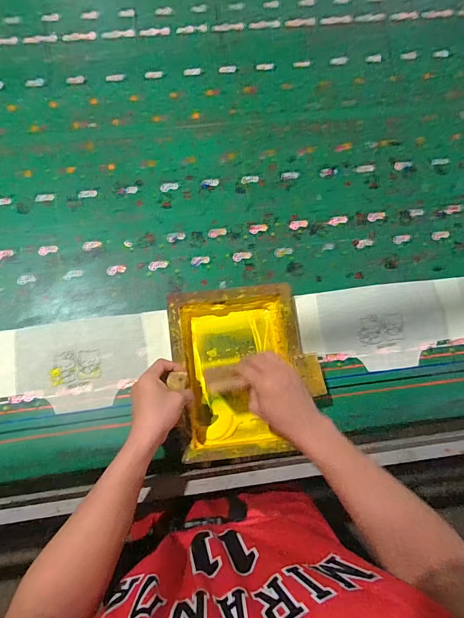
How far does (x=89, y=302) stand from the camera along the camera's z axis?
60.3cm

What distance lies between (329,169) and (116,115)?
1.396 feet

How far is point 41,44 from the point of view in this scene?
0.764 meters

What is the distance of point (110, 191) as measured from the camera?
0.677m

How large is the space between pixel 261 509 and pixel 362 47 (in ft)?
3.035

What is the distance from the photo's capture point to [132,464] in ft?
1.350

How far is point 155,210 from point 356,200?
0.381 meters

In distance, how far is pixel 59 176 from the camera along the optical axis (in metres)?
0.672

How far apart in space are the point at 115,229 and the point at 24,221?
16.4cm

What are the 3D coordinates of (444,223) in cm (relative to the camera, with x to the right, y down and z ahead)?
(39.5, -15.3, 72.7)

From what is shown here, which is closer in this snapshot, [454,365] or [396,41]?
[454,365]

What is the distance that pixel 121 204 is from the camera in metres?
0.670

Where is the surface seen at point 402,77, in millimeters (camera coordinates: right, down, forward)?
(339, -458, 810)

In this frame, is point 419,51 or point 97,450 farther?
point 419,51

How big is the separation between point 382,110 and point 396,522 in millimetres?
755

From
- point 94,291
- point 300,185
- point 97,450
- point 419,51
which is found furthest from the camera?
point 419,51

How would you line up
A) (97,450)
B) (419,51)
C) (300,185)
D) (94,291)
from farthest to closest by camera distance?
(419,51)
(300,185)
(94,291)
(97,450)

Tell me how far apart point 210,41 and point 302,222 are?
0.436 m

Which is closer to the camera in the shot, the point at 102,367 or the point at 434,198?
the point at 102,367

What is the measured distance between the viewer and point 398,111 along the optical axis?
789 millimetres

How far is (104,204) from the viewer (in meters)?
0.669

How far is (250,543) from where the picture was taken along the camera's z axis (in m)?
0.388

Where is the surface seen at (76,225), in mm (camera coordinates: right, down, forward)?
(-284, -147, 648)
